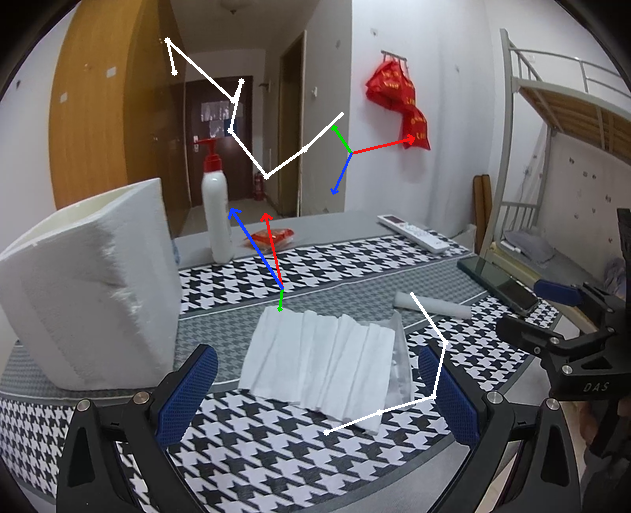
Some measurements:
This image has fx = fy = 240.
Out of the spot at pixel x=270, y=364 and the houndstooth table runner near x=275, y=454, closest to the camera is the houndstooth table runner near x=275, y=454.
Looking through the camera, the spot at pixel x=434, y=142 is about 143cm away.
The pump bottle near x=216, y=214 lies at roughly 33cm from the camera.
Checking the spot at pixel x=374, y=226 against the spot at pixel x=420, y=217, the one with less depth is the spot at pixel x=374, y=226.
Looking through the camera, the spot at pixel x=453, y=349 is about 23cm away.
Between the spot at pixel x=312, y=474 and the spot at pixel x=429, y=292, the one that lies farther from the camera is the spot at pixel x=429, y=292.
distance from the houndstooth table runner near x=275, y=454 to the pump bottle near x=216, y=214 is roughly 31cm
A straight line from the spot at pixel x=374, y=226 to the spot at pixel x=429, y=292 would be 26cm long.
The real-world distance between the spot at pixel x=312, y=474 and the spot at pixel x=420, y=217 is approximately 188cm.
